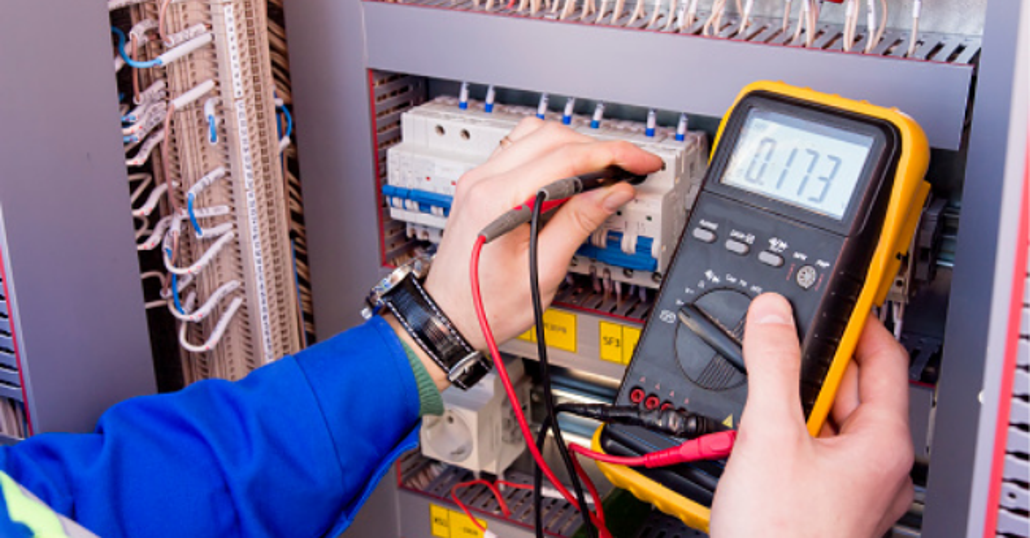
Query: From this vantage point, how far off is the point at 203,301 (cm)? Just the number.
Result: 80.9
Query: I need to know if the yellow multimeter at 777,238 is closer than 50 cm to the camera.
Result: nope
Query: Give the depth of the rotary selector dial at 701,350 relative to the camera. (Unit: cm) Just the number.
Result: 66.6
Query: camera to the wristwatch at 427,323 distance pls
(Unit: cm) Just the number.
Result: 72.8
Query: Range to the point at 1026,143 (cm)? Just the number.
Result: 49.0
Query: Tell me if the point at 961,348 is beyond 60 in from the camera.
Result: nope
